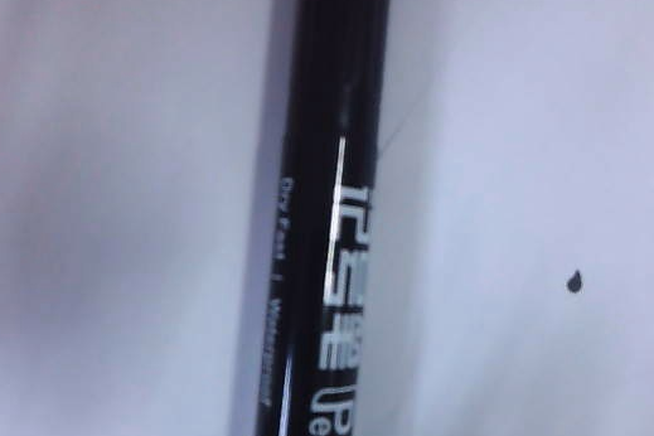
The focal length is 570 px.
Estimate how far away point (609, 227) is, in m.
0.101
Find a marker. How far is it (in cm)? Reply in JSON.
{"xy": [313, 325], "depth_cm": 9.1}
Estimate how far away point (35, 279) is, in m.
0.111
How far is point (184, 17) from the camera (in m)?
0.105
